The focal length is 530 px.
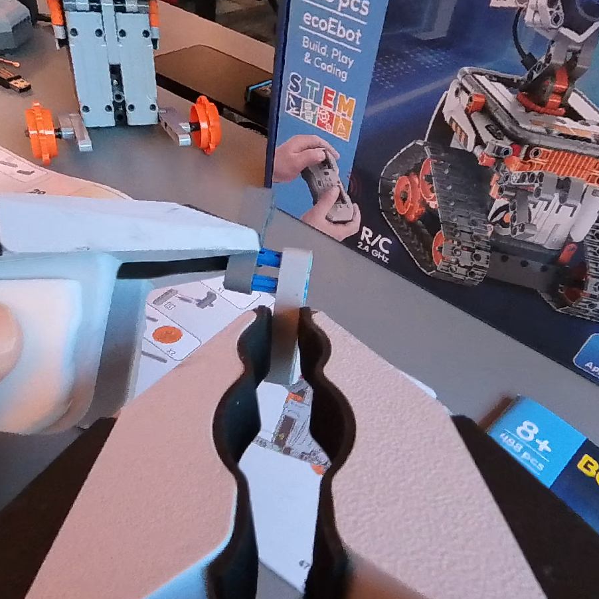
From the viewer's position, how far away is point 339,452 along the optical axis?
95mm

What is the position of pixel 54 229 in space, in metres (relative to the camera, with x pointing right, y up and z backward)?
(-0.059, 0.015, -0.131)

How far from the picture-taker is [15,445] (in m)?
0.216

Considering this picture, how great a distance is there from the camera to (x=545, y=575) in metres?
0.065

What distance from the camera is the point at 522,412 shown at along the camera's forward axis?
261 millimetres

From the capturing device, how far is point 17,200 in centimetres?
12.9

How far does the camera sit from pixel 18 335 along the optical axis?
0.425ft

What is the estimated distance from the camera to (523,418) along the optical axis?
0.259 metres

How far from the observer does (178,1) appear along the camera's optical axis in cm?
294.4

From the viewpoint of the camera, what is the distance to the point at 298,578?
190 millimetres
